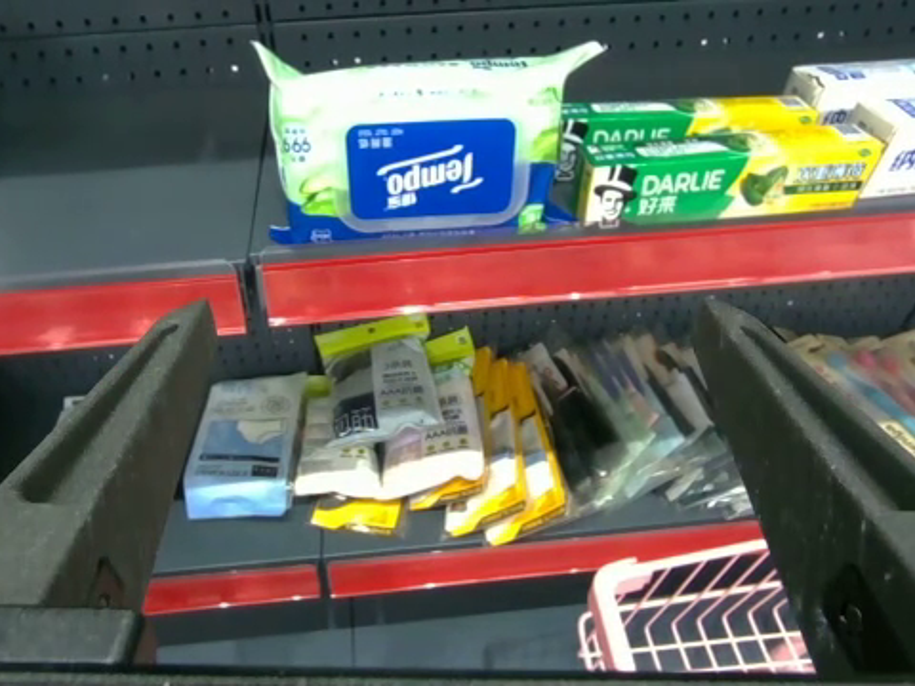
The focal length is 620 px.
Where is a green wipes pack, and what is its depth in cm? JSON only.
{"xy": [418, 143], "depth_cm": 36.8}
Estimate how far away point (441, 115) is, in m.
0.36
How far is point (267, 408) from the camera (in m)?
0.80
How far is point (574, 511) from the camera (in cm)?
86.2
